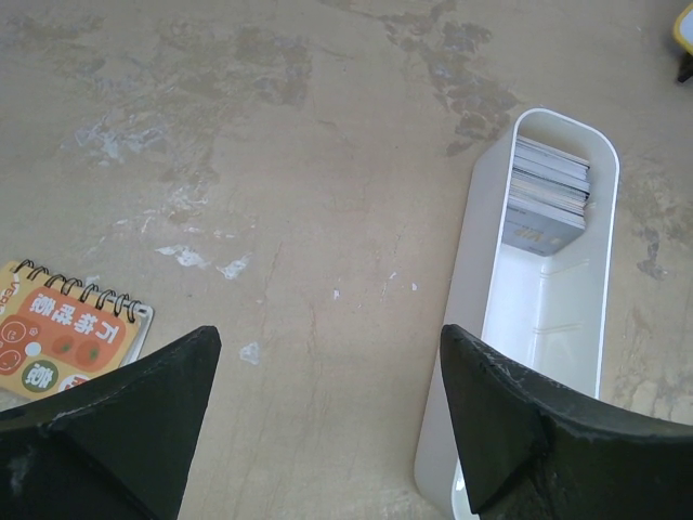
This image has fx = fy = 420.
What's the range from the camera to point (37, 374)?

around 29.0 centimeters

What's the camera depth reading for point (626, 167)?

around 46.9 centimeters

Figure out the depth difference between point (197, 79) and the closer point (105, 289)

around 5.8 centimeters

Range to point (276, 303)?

around 34.8 centimeters

